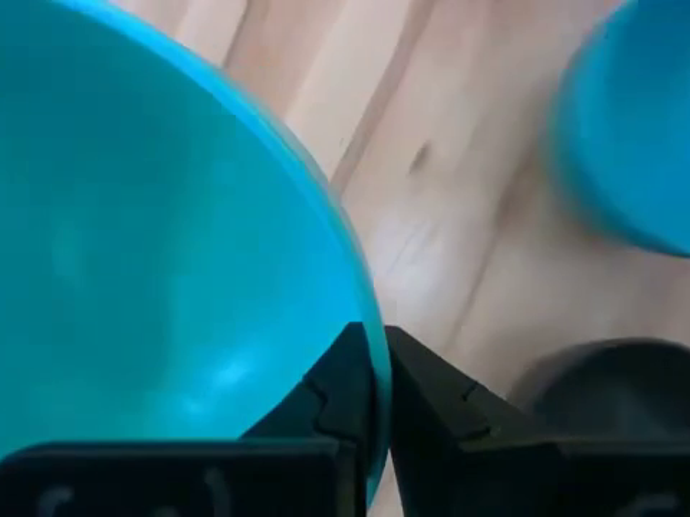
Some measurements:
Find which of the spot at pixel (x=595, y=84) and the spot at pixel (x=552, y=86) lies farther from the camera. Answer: The spot at pixel (x=552, y=86)
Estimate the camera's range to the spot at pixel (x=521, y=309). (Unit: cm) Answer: 32.4 centimeters
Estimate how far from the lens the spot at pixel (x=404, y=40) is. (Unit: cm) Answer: 32.1 centimeters
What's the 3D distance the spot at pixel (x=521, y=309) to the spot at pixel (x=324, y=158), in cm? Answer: 17.0 centimeters
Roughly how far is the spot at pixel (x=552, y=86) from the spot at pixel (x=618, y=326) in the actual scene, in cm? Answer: 17.5 centimeters
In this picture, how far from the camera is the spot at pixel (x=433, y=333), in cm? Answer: 31.7 centimeters
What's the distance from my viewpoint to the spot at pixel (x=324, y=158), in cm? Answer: 31.4 centimeters
